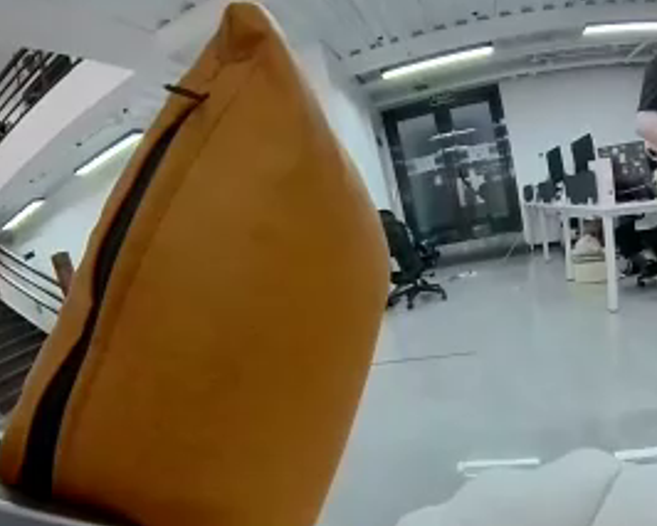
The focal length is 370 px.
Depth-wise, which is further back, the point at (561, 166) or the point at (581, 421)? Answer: point at (561, 166)
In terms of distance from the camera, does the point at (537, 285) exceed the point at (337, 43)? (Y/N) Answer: N
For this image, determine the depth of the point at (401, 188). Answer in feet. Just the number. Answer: 18.2
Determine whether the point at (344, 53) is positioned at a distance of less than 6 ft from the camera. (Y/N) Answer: N
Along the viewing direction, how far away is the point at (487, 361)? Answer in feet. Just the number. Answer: 6.5
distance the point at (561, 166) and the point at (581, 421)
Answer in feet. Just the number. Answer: 10.2
